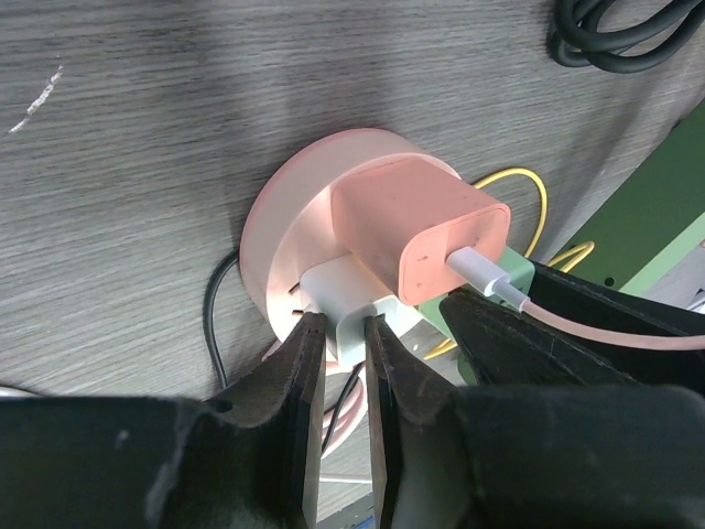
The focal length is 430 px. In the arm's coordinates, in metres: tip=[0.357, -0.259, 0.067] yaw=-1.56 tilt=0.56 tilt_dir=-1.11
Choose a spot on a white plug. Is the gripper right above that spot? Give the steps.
White plug: at (344, 289)
Spot straight below the gripper: (343, 319)
Error right in the picture ≈ 0.003 m
Error up in the picture ≈ 0.009 m
Picture right, in the arm's axes = (cos(yaw), sin(yaw)) = (cos(-1.56), sin(-1.56)) = (0.011, -1.000)
Picture up, in the arm's axes = (-sin(yaw), cos(yaw)) = (1.000, 0.011)
Move = error right × picture right + error up × picture up = 0.003 × (0.011, -1.000) + 0.009 × (1.000, 0.011) = (0.009, -0.003) m
Target = tip + move = (0.357, -0.259) + (0.009, -0.003) = (0.366, -0.262) m
Distance to move = √(0.009² + (-0.003)²) = 0.009 m
Lined up (within 0.02 m)? 0.009 < 0.02, so yes
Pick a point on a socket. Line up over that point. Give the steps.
Socket: at (289, 211)
Spot straight below the gripper: (343, 319)
Error right in the picture ≈ -0.005 m
Error up in the picture ≈ 0.029 m
Picture right, in the arm's axes = (cos(yaw), sin(yaw)) = (cos(-1.56), sin(-1.56)) = (0.011, -1.000)
Picture up, in the arm's axes = (-sin(yaw), cos(yaw)) = (1.000, 0.011)
Move = error right × picture right + error up × picture up = -0.005 × (0.011, -1.000) + 0.029 × (1.000, 0.011) = (0.029, 0.005) m
Target = tip + move = (0.357, -0.259) + (0.029, 0.005) = (0.386, -0.254) m
Distance to move = √(0.029² + 0.005²) = 0.029 m
Lined up before the move (within 0.02 m)? 0.029 ≥ 0.02, so no
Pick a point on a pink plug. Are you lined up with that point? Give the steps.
Pink plug: at (418, 224)
Spot straight below the gripper: (343, 319)
Error right in the picture ≈ 0.016 m
Error up in the picture ≈ 0.041 m
Picture right, in the arm's axes = (cos(yaw), sin(yaw)) = (cos(-1.56), sin(-1.56)) = (0.011, -1.000)
Picture up, in the arm's axes = (-sin(yaw), cos(yaw)) = (1.000, 0.011)
Move = error right × picture right + error up × picture up = 0.016 × (0.011, -1.000) + 0.041 × (1.000, 0.011) = (0.041, -0.016) m
Target = tip + move = (0.357, -0.259) + (0.041, -0.016) = (0.398, -0.275) m
Distance to move = √(0.041² + (-0.016)²) = 0.044 m
Lined up (within 0.02 m)? 0.044 ≥ 0.02, so no
